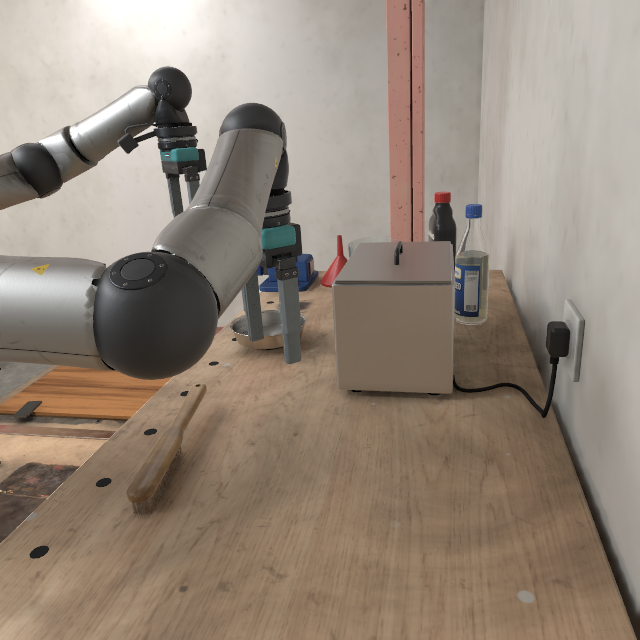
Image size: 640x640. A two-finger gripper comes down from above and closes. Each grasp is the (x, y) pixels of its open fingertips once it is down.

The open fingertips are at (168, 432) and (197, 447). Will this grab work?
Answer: Yes

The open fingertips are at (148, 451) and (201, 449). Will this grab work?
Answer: Yes

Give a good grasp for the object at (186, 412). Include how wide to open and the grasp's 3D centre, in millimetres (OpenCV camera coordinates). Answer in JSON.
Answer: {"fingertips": [[147, 454], [200, 451]], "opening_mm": 70, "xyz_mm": [-191, 174, 732]}

